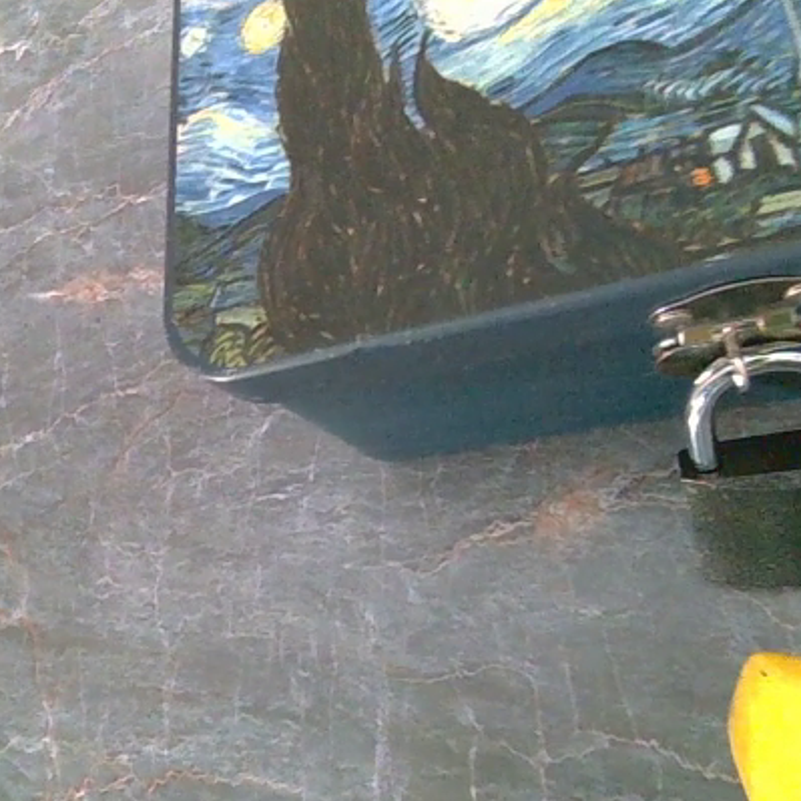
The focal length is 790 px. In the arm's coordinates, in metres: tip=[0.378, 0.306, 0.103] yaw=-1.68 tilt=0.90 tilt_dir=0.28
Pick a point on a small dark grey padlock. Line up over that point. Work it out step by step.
Small dark grey padlock: at (787, 502)
Going straight down, the gripper lands at: (515, 690)
Offset right in the image ~ 0.054 m
Offset up in the image ~ 0.029 m
Image right, in the arm's axes = (cos(yaw), sin(yaw)) = (cos(-1.68), sin(-1.68)) = (-0.109, -0.994)
Image up, in the arm's axes = (-sin(yaw), cos(yaw)) = (0.994, -0.109)
Move = offset right * image right + offset up * image up = 0.054 * (-0.109, -0.994) + 0.029 * (0.994, -0.109) = (0.023, -0.057) m
Target = tip + move = (0.378, 0.306) + (0.023, -0.057) = (0.401, 0.249) m
Length of the move = sqrt(0.023**2 + (-0.057)**2) = 0.061 m
Lined up before moving (within 0.02 m)? 0.061 >= 0.02, so no
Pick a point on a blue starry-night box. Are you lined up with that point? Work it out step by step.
Blue starry-night box: at (535, 101)
Going straight down, the gripper lands at: (515, 690)
Offset right in the image ~ 0.028 m
Offset up in the image ~ 0.081 m
Image right, in the arm's axes = (cos(yaw), sin(yaw)) = (cos(-1.68), sin(-1.68)) = (-0.109, -0.994)
Image up, in the arm's axes = (-sin(yaw), cos(yaw)) = (0.994, -0.109)
Move = offset right * image right + offset up * image up = 0.028 * (-0.109, -0.994) + 0.081 * (0.994, -0.109) = (0.077, -0.037) m
Target = tip + move = (0.378, 0.306) + (0.077, -0.037) = (0.455, 0.269) m
Length of the move = sqrt(0.077**2 + (-0.037)**2) = 0.085 m
Lined up (within 0.02 m)? 0.085 >= 0.02, so no
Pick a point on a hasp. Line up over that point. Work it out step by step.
Hasp: at (735, 316)
Going straight down, the gripper lands at: (515, 690)
Offset right in the image ~ 0.050 m
Offset up in the image ~ 0.049 m
Image right, in the arm's axes = (cos(yaw), sin(yaw)) = (cos(-1.68), sin(-1.68)) = (-0.109, -0.994)
Image up, in the arm's axes = (-sin(yaw), cos(yaw)) = (0.994, -0.109)
Move = offset right * image right + offset up * image up = 0.050 * (-0.109, -0.994) + 0.049 * (0.994, -0.109) = (0.043, -0.055) m
Target = tip + move = (0.378, 0.306) + (0.043, -0.055) = (0.421, 0.251) m
Length of the move = sqrt(0.043**2 + (-0.055)**2) = 0.070 m
Lined up before moving (within 0.02 m)? 0.070 >= 0.02, so no
